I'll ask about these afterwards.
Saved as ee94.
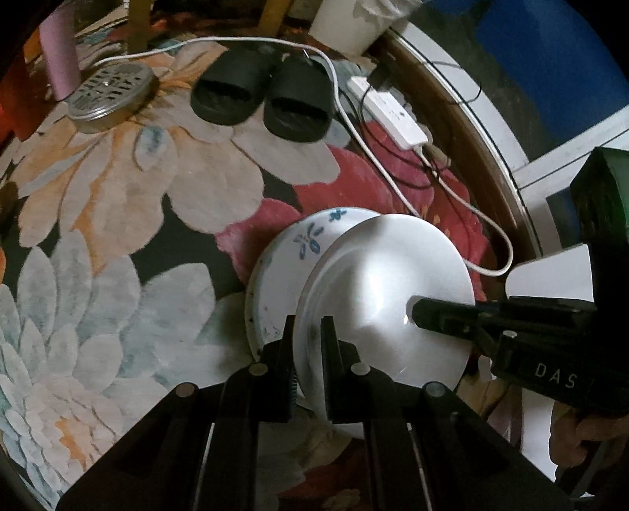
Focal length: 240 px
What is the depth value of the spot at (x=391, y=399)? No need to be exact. 0.06 metres.
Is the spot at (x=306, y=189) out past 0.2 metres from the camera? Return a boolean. True
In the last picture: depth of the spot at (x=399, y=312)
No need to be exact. 0.15 metres.
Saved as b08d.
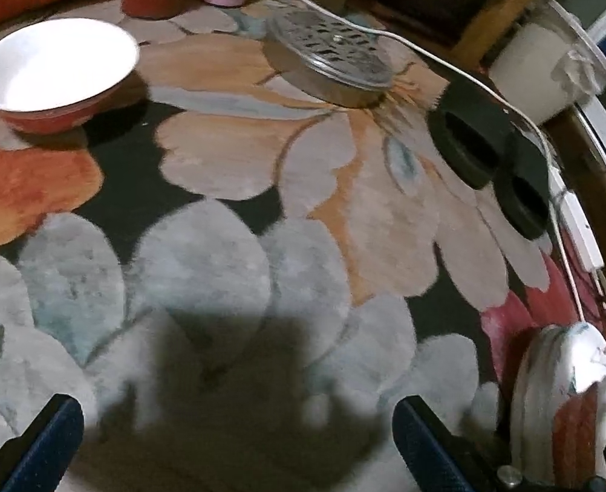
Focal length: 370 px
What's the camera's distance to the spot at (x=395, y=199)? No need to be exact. 0.31 metres.
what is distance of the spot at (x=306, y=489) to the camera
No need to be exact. 0.17 metres.
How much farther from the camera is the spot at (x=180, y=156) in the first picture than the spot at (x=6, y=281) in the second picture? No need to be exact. 0.08 metres.
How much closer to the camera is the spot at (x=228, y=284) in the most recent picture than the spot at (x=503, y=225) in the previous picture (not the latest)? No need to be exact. 0.21 metres.
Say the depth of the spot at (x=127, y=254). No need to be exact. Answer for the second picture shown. 0.19 metres.
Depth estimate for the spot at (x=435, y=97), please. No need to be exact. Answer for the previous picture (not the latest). 0.43 metres.
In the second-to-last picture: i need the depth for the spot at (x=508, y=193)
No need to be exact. 0.39 metres.
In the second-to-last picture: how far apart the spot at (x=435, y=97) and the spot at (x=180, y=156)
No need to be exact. 0.56 metres.
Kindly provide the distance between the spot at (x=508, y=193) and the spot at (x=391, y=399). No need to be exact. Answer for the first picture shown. 0.55 metres.
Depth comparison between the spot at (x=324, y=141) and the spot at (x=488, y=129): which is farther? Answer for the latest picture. The spot at (x=488, y=129).
